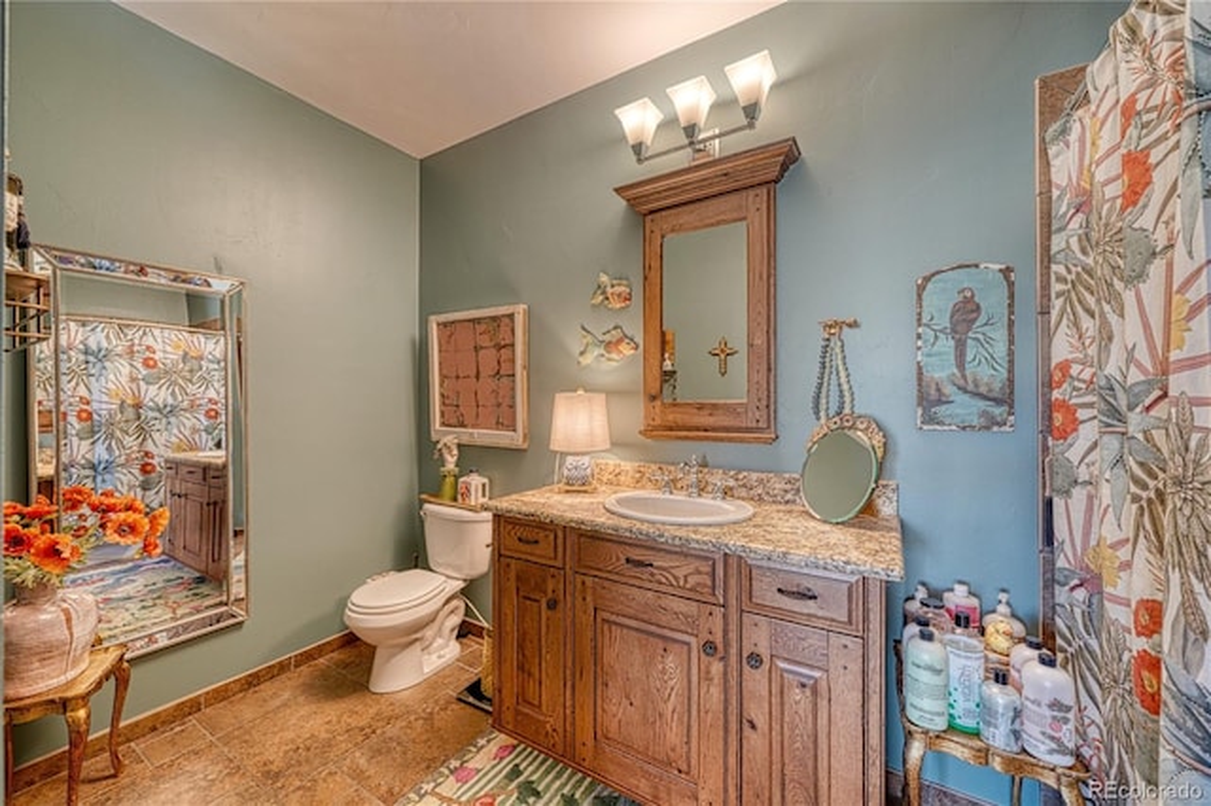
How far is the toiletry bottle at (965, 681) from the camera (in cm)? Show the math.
Edges: (963, 611), (969, 734)
Actual span ≈ 30.0 cm
Span in the image = √((969 - 963)² + (734 - 611)²) = 123 px
Focal length ≈ 520 px
Depth = focal length · actual span / span in the image = 520 · 30.0 / 123 = 126.8 cm
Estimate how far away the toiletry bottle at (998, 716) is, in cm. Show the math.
Edges: (1001, 669), (1001, 750)
Actual span ≈ 18.9 cm
Span in the image = 750 - 669 = 81 px
Depth = focal length · actual span / span in the image = 520 · 18.9 / 81 = 121.3 cm
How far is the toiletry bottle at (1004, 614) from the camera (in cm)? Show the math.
Edges: (1000, 588), (1024, 637)
Actual span ≈ 15.5 cm
Span in the image = √((1024 - 1000)² + (637 - 588)²) = 55 px
Depth = focal length · actual span / span in the image = 520 · 15.5 / 55 = 146.5 cm
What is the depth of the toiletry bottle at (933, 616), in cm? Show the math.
Edges: (919, 600), (952, 629)
Actual span ≈ 12.7 cm
Span in the image = √((952 - 919)² + (629 - 600)²) = 44 px
Depth = focal length · actual span / span in the image = 520 · 12.7 / 44 = 150.1 cm
